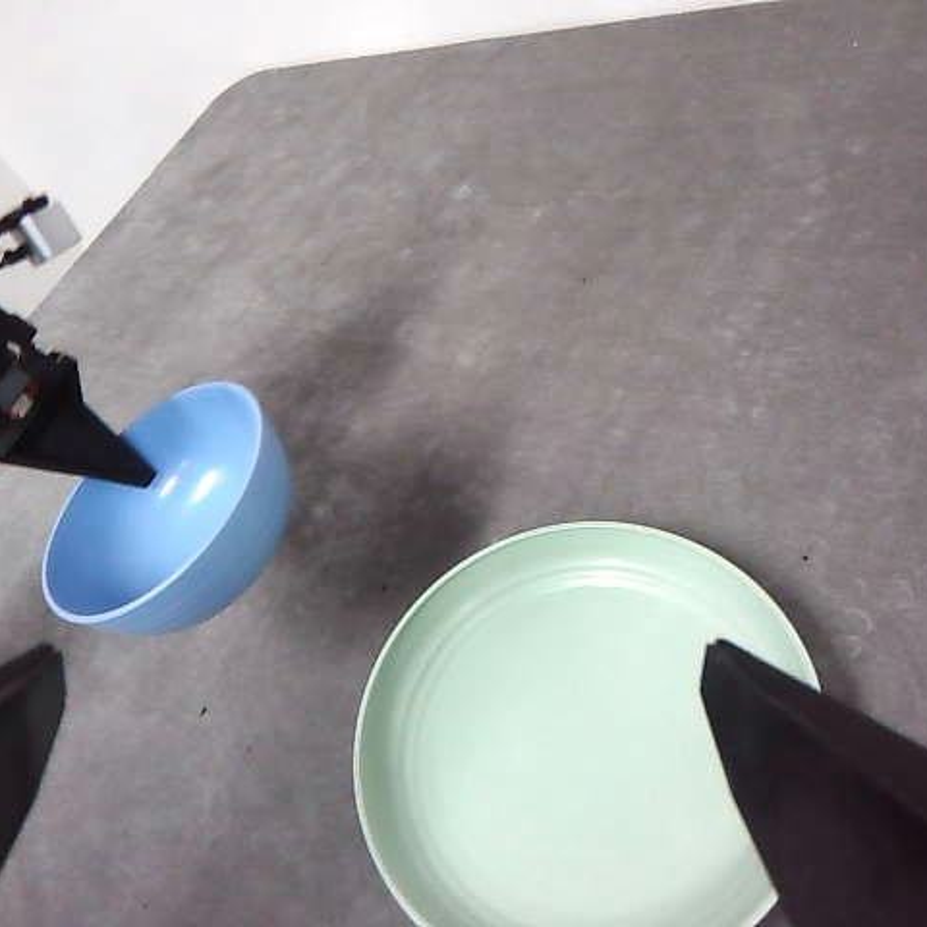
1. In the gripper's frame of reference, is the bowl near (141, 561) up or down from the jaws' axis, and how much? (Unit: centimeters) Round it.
The gripper should go 14 cm down.
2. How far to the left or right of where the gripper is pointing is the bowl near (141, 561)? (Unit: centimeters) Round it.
Probably 13 cm left.
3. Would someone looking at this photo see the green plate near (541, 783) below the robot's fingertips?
Yes.
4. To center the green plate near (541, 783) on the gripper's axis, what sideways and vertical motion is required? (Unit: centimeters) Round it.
Shift 7 cm right and 20 cm down.
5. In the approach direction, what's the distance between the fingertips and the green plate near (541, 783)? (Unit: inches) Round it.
That'd be 8 in.
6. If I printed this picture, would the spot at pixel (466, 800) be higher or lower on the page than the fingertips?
In the picture, the spot at pixel (466, 800) appears lower than the fingertips.
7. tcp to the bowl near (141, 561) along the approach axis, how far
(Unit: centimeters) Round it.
31 cm forward.
